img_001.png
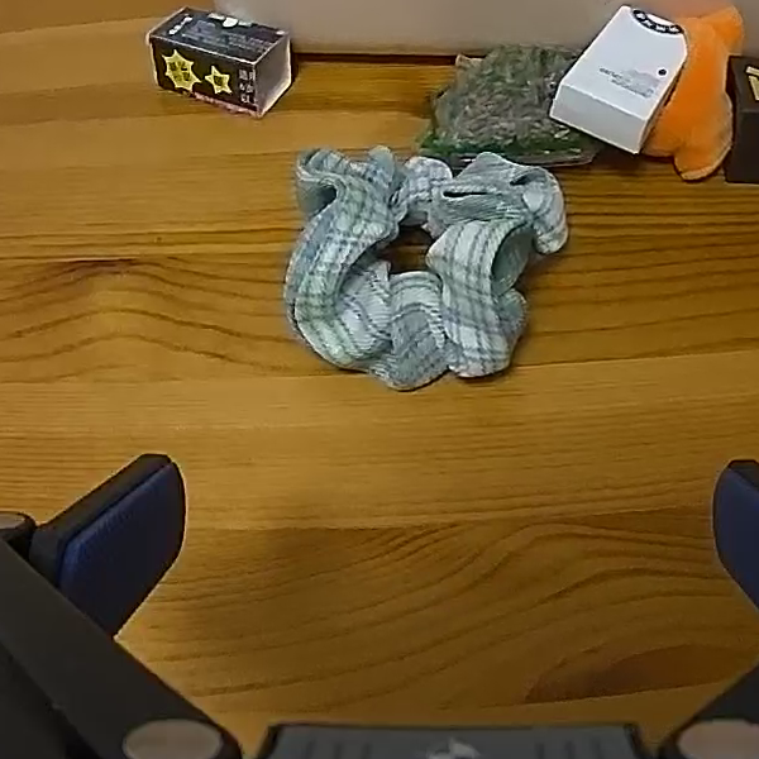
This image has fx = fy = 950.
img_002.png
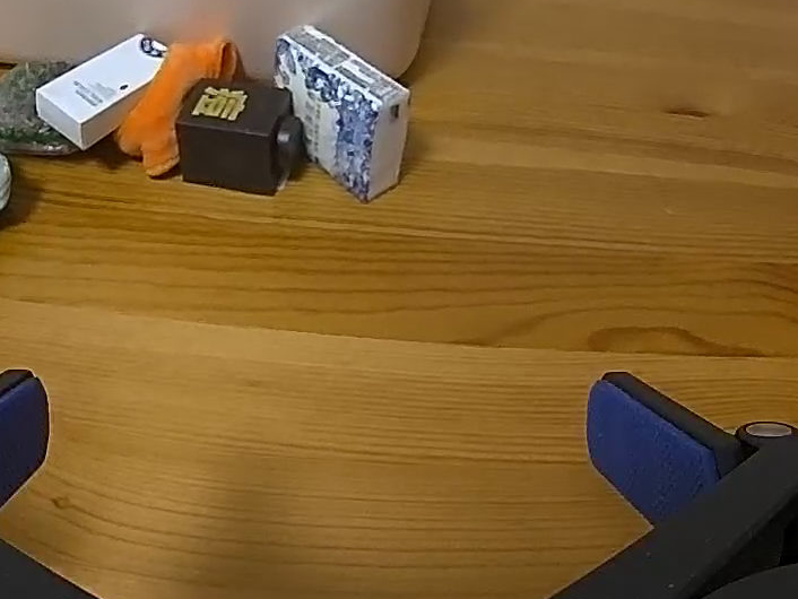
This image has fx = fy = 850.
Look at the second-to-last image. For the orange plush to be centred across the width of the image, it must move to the left.
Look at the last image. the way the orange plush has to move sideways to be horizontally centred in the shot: right.
